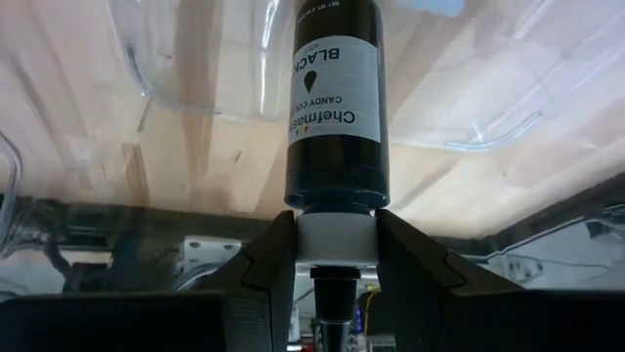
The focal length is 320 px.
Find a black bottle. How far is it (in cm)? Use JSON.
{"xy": [337, 161], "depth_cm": 9.2}
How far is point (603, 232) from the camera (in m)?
0.272
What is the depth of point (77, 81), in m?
0.159
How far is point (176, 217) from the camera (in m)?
0.284
